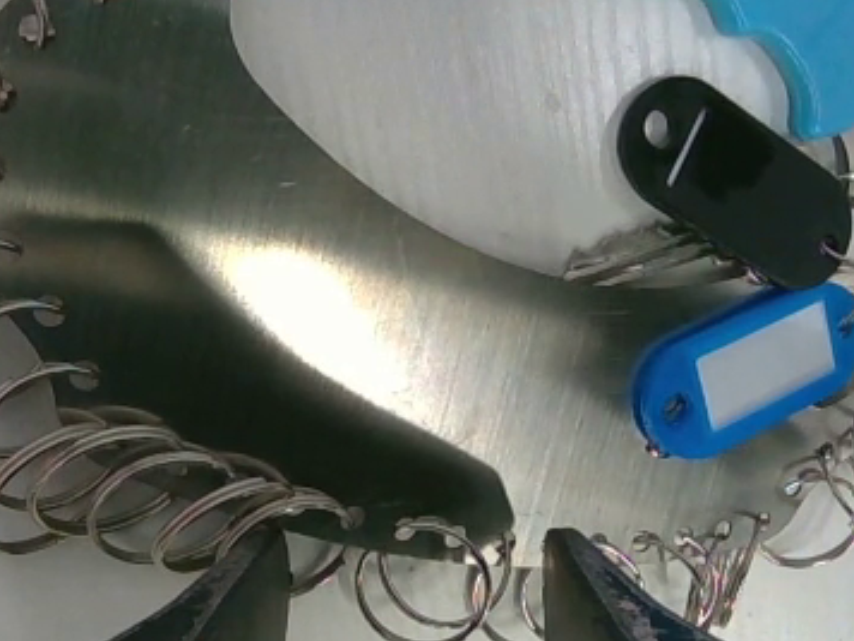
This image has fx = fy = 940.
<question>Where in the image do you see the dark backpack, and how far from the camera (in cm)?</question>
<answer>not in view</answer>
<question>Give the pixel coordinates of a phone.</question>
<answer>phone not found</answer>
